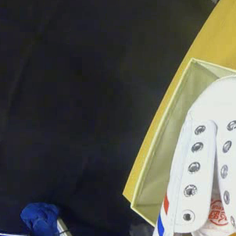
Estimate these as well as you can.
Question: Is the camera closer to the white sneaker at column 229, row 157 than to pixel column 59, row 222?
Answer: Yes.

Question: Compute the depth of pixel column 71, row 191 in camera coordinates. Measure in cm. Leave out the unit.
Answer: 111.9

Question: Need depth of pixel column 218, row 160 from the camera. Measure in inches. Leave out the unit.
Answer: 5.7

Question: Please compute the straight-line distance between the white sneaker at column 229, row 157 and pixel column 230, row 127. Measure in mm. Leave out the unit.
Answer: 23

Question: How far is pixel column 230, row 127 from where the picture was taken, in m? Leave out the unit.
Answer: 0.147

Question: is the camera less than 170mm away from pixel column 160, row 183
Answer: No.

